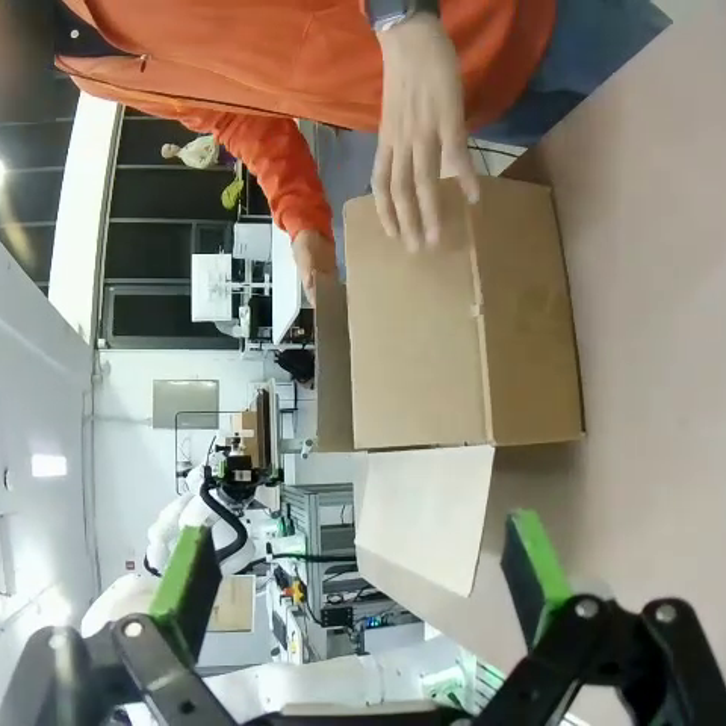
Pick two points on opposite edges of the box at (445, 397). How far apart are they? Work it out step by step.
Actual span ≈ 30.9 cm
Edges: (432, 249), (464, 594)
Apparent span = √((464 - 432)² + (594 - 249)²) = 346 px
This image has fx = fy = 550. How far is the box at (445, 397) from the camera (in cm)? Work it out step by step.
Depth = focal length · actual span / apparent span = 550 · 30.9 / 346 = 49.1 cm
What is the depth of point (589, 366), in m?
0.461
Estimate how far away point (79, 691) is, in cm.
8.6
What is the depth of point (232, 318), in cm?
478.5
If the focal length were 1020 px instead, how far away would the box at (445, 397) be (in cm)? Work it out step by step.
Depth = focal length · actual span / apparent span = 1020 · 30.9 / 346 = 91.1 cm
